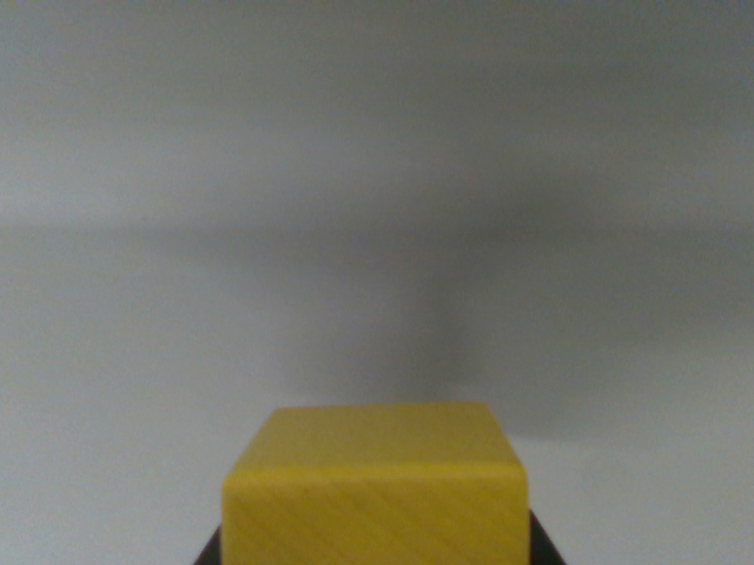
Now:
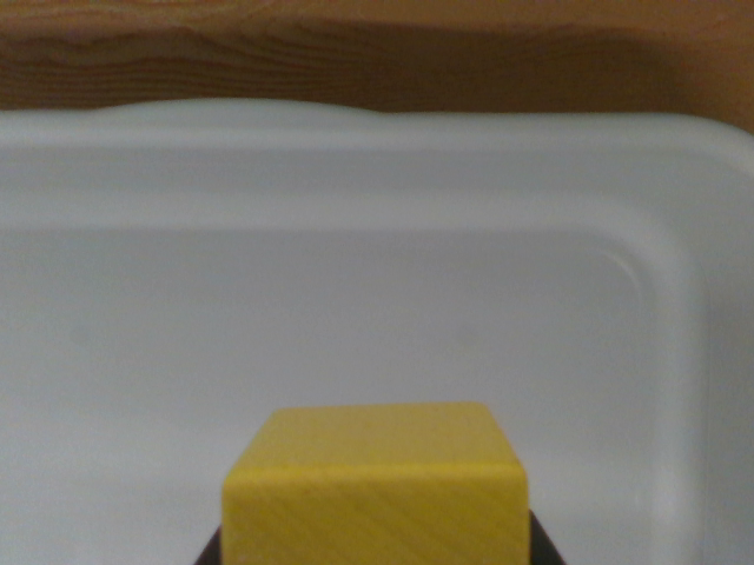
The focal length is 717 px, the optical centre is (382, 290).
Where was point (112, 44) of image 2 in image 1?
out of view
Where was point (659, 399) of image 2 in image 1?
out of view
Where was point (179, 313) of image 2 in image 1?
out of view
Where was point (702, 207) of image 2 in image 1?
out of view
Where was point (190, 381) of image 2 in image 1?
out of view
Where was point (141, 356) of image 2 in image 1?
out of view
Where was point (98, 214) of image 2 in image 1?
out of view
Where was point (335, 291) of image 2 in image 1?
[285, 371]
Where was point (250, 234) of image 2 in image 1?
[75, 232]
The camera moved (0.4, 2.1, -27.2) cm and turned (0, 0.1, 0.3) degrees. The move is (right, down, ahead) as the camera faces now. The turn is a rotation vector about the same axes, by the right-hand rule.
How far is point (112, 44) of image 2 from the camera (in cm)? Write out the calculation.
Same point in image 1: out of view, so can't triangulate
Depth by eye ≈ 45.7 cm
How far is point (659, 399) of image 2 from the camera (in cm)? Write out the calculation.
Same point in image 1: out of view, so can't triangulate
Depth by eye ≈ 46.9 cm
